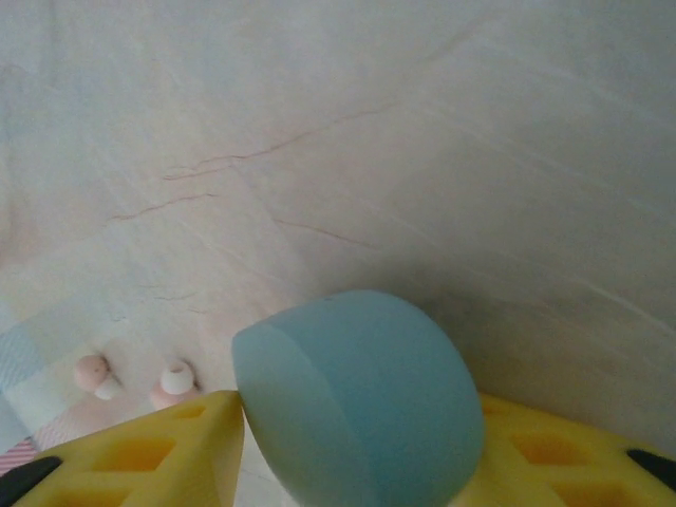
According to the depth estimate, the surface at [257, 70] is 8.2 cm from the camera.
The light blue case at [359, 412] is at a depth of 5.8 cm.
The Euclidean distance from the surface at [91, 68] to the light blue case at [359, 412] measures 11.5 cm.
